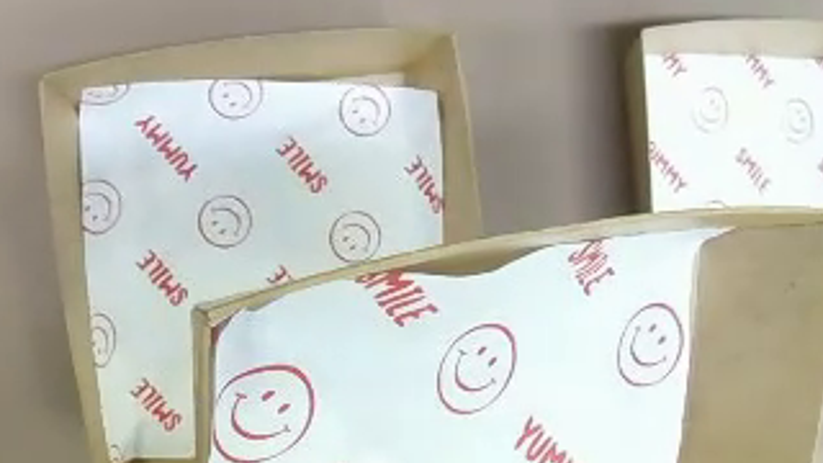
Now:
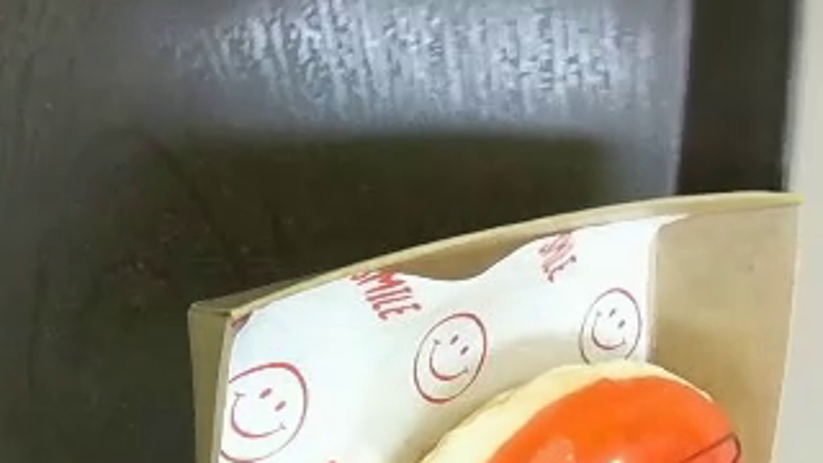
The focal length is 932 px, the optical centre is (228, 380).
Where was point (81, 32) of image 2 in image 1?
out of view
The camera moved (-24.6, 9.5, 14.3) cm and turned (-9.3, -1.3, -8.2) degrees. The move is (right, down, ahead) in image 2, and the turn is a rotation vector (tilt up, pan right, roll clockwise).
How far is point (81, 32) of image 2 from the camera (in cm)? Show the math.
Match in image 1: out of view, so can't triangulate
Depth ≈ 20.0 cm
